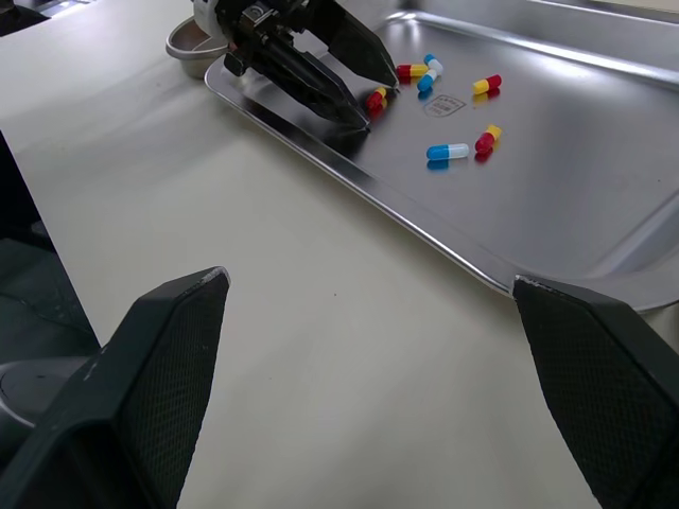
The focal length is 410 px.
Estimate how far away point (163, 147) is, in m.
0.290
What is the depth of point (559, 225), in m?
0.181
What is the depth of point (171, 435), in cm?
6.8
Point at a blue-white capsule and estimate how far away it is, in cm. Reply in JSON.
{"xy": [439, 153], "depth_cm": 21.6}
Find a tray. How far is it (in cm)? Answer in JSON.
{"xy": [571, 204], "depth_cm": 18.8}
